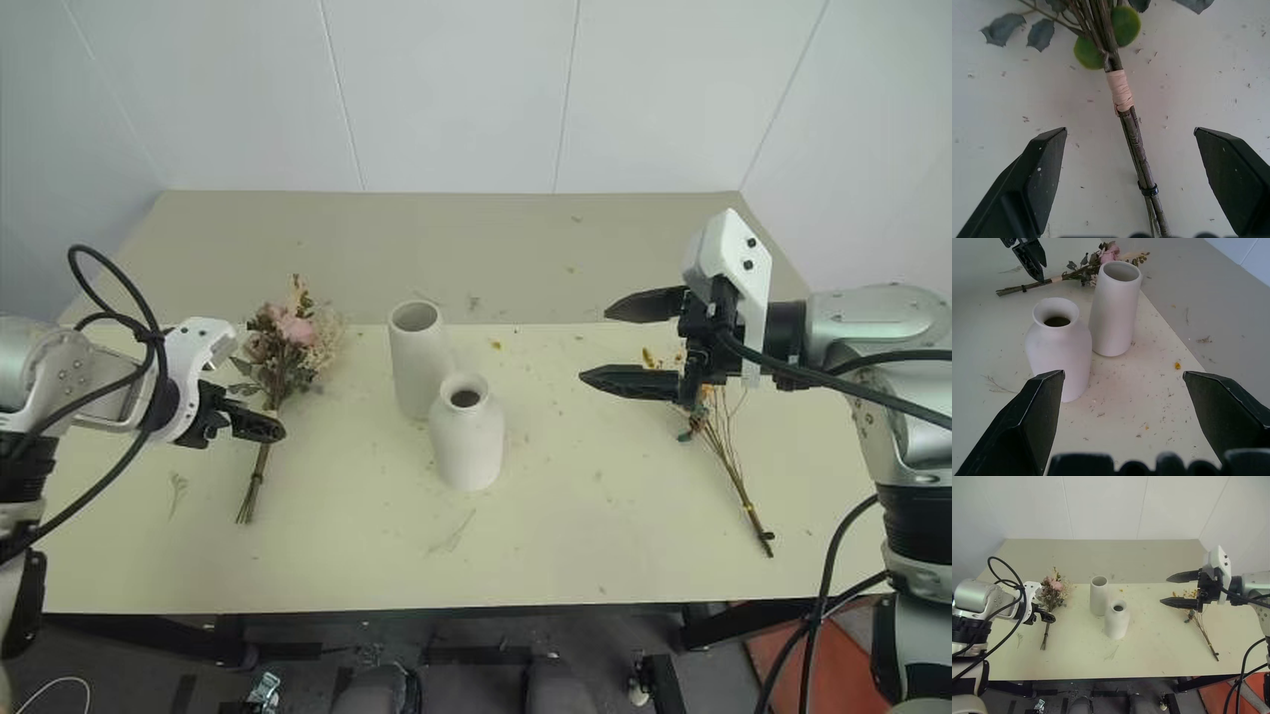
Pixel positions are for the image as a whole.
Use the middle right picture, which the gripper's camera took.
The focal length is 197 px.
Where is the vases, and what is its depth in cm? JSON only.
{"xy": [1058, 347], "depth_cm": 20.0}
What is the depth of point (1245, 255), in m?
0.57
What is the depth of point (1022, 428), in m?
0.06
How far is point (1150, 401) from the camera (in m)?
0.31
